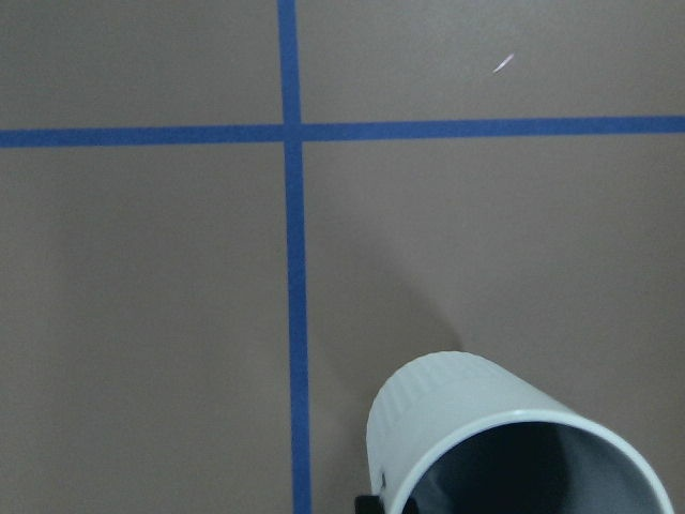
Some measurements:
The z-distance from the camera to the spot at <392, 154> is 272 mm.
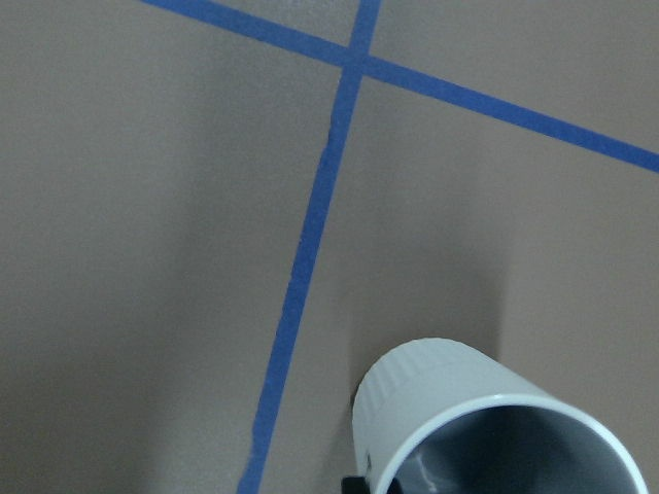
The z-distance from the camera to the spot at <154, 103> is 210 mm.
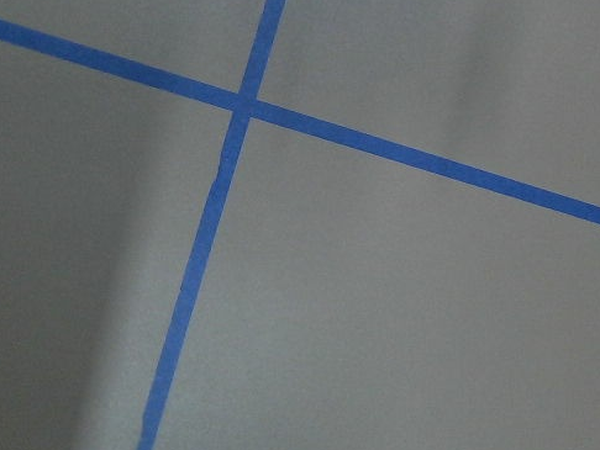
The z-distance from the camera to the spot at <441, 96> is 319 mm.
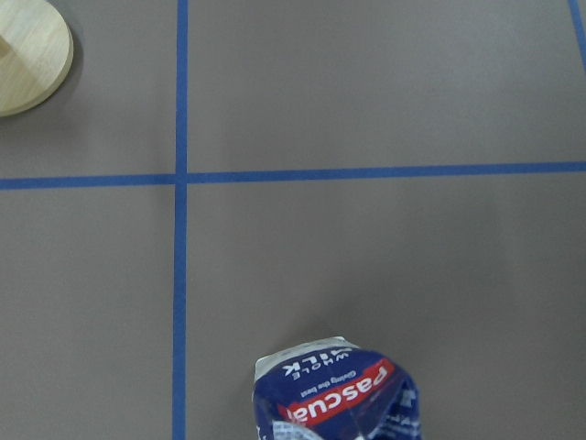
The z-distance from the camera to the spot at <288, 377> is 230 mm.
